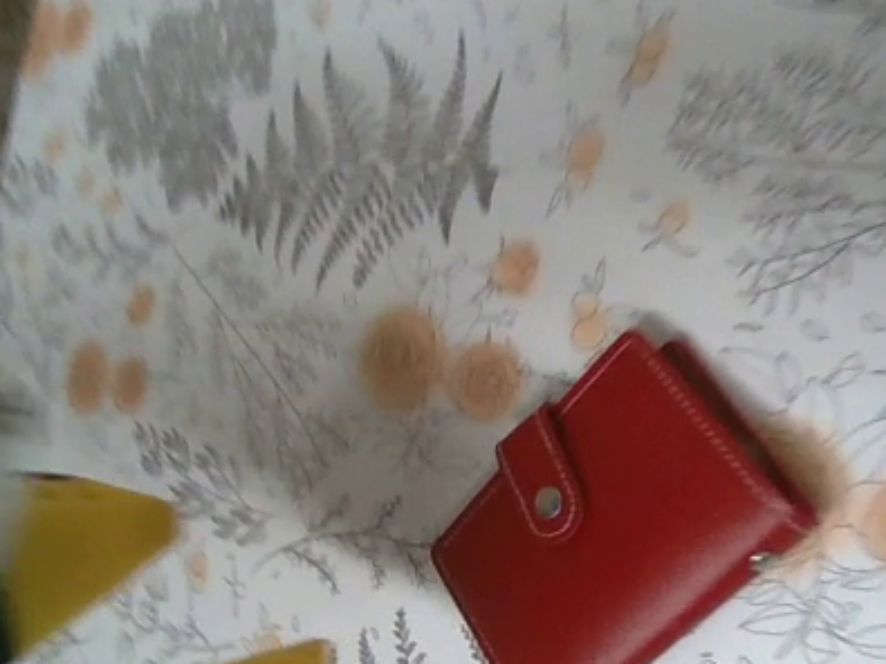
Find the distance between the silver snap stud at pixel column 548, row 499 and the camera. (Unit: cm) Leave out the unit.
26.2
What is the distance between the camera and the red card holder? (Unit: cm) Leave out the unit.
24.8
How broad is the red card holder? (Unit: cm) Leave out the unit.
10.7
